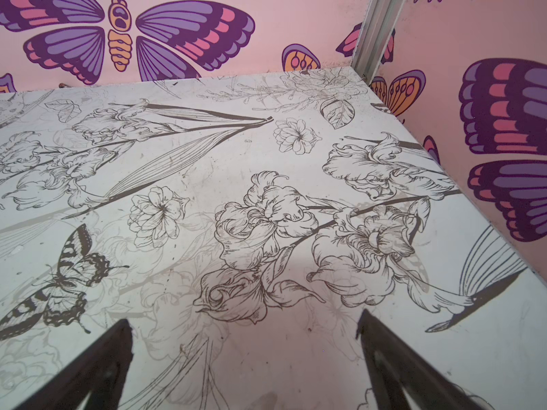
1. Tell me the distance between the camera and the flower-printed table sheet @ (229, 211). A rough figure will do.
215 millimetres
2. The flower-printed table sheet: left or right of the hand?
left
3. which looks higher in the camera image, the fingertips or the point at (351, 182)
the point at (351, 182)
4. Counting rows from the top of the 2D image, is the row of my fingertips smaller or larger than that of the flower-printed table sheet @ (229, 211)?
larger
